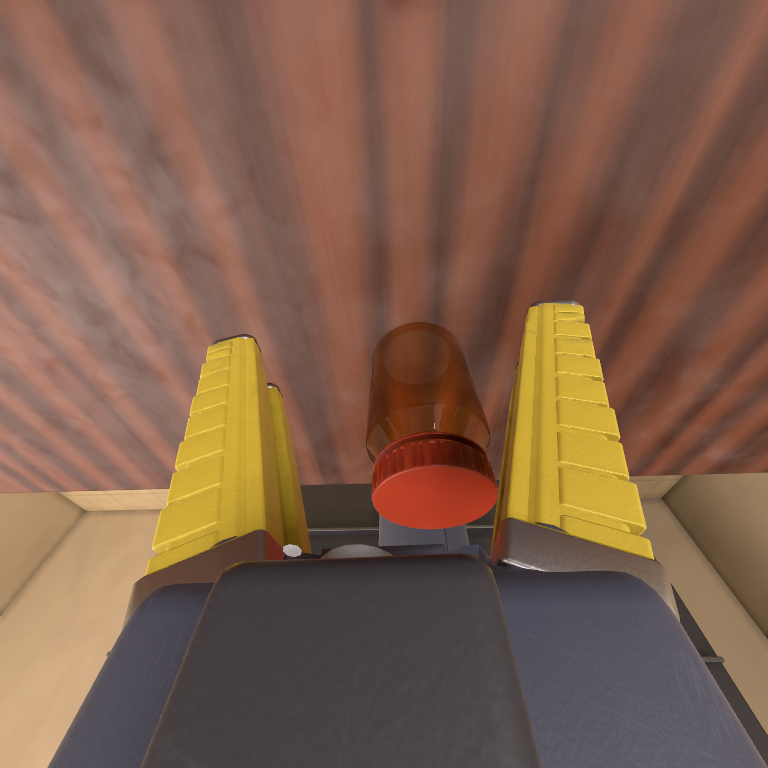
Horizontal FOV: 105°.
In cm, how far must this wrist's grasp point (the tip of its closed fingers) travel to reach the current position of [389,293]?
7.4

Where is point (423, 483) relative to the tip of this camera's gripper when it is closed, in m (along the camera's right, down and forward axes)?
(0.015, 0.059, -0.013)

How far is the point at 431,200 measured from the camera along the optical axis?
0.166 metres

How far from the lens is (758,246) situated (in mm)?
179

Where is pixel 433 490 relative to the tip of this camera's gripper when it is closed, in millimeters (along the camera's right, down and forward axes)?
(20, 64, -10)

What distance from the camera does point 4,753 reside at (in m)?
1.177

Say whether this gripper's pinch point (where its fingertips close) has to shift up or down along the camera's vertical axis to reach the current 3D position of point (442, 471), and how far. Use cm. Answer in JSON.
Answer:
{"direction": "down", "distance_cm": 5.2}

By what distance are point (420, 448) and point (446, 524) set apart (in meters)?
0.056

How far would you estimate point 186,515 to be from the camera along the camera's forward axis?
6.7cm

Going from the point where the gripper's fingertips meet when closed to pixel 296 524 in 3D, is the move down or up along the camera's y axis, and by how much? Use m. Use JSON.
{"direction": "down", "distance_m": 0.059}

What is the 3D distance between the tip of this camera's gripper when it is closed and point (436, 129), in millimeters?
116

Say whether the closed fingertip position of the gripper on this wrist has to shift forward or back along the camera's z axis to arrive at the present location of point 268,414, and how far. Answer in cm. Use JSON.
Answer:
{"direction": "back", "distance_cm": 3.9}

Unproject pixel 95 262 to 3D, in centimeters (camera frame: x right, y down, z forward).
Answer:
(-18.9, -7.9, 19.1)

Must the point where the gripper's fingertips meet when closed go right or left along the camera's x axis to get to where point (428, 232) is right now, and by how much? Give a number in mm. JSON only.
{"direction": "right", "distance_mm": 24}

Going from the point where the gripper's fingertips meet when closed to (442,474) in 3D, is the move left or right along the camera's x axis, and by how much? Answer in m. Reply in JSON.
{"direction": "right", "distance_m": 0.022}

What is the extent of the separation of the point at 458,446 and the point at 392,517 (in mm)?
56

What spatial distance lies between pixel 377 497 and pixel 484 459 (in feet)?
0.179

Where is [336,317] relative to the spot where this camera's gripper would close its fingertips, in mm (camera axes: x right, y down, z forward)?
(-38, -35, 68)

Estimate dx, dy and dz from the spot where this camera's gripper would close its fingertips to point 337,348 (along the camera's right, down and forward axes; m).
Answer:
(-0.040, -0.014, 0.085)

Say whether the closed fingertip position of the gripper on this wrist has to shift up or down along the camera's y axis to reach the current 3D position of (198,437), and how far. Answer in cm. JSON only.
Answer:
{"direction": "down", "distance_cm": 3.0}
